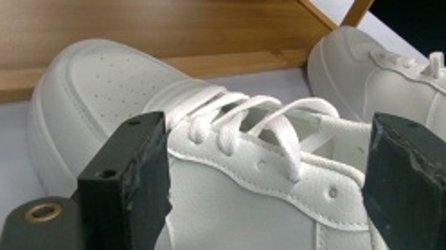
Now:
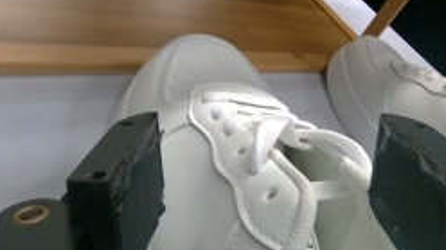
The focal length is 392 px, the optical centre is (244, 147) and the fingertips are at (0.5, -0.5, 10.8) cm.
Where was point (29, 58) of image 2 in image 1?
[3, 85]
